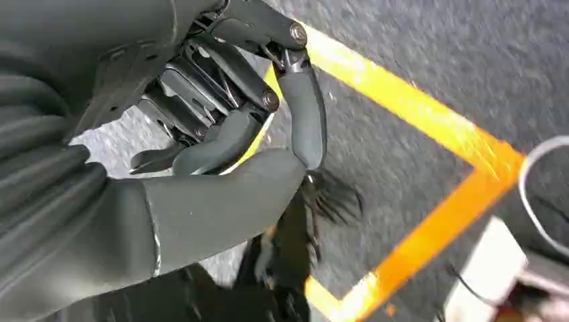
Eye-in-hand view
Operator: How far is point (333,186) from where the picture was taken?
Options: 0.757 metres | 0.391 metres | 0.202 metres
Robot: 0.757 metres
